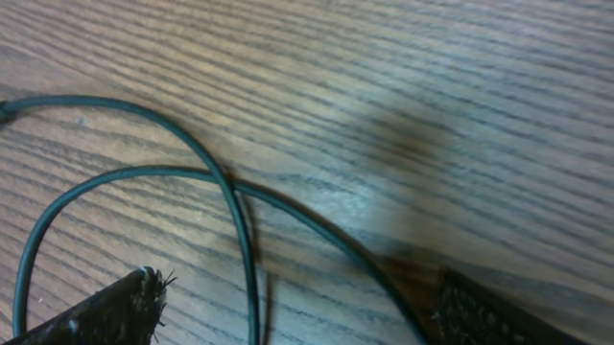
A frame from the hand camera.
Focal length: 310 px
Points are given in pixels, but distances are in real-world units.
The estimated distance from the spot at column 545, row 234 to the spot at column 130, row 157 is 6.0 inches.
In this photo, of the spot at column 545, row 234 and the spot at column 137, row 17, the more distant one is the spot at column 137, row 17.
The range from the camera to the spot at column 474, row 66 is 3.7 inches.
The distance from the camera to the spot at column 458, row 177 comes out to 3.8 inches.
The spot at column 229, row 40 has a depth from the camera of 4.7 inches.
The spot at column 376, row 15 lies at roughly 4.1 inches from the camera.
